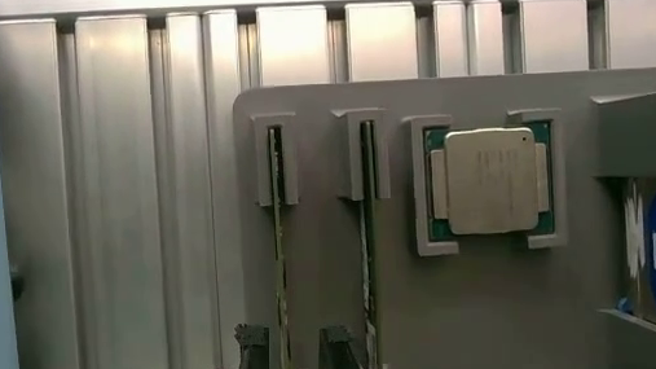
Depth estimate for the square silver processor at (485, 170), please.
8.2 in
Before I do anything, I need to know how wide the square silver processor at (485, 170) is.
1.7 in
